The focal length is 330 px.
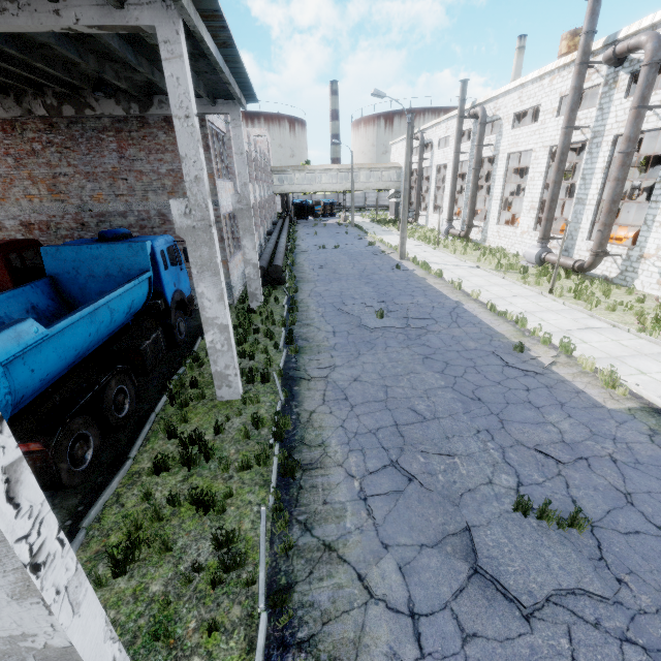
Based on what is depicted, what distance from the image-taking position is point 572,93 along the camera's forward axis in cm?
1727

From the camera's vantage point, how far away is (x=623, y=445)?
21.9 feet

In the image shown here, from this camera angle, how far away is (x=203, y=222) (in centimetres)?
688

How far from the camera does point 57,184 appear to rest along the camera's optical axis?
12977 mm

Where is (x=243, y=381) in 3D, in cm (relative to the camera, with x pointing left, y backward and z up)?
(248, -941, -146)

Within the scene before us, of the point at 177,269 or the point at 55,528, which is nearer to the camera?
the point at 55,528

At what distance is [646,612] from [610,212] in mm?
17545

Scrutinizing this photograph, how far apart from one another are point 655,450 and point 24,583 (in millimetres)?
9481

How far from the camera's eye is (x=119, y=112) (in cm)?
1166

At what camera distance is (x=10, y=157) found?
41.0 ft

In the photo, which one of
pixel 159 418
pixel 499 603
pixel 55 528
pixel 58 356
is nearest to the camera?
pixel 55 528

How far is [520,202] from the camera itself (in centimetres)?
4941

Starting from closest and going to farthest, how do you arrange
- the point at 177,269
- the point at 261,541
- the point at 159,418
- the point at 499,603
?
1. the point at 499,603
2. the point at 261,541
3. the point at 159,418
4. the point at 177,269

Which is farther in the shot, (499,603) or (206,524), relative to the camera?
(206,524)

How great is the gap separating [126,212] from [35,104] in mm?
4048

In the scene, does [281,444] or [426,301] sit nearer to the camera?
[281,444]

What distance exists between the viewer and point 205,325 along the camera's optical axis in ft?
25.4

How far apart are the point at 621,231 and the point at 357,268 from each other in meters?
15.6

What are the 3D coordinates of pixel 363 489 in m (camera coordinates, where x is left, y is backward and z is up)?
(-0.58, -5.94, -2.85)

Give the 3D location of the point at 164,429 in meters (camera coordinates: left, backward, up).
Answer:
(3.74, -7.45, -2.22)

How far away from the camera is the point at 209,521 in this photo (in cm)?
546

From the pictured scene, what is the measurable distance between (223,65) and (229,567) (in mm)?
10641

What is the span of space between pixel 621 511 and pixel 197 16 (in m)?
11.3
